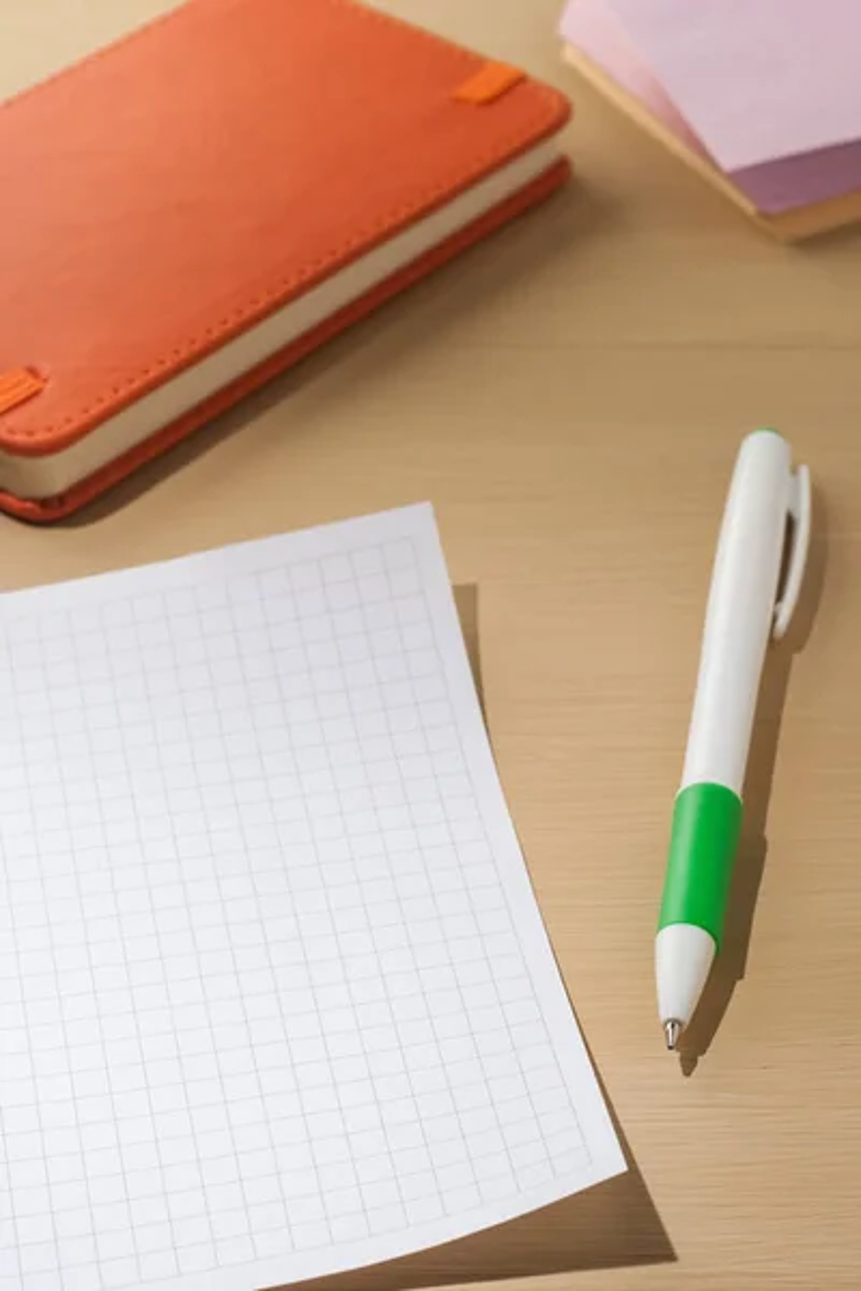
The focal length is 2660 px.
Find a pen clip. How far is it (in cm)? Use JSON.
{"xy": [795, 549], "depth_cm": 54.0}
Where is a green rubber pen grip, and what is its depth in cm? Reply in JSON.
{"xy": [700, 857], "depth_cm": 48.2}
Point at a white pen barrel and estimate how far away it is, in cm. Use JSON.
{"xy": [739, 612], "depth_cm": 51.9}
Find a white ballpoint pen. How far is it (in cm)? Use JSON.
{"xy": [728, 711], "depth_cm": 50.4}
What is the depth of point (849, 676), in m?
0.526
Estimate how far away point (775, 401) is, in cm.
58.3
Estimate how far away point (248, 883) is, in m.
0.493
